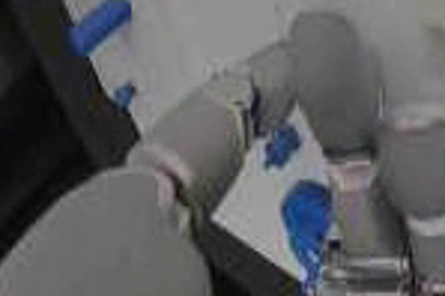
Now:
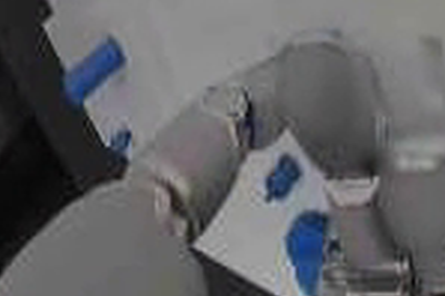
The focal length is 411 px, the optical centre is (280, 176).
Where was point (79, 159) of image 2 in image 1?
[81, 111]
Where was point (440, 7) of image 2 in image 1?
out of view
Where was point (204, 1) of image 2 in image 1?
out of view
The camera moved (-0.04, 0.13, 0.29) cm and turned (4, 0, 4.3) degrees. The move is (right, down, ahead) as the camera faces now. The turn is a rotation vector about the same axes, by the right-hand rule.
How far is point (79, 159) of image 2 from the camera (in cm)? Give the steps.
In image 1: (81, 111)
Lens distortion: too large to triangulate
Depth ≈ 54.8 cm
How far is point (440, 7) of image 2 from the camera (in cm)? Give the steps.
In image 1: out of view, so can't triangulate
Depth ≈ 10.1 cm
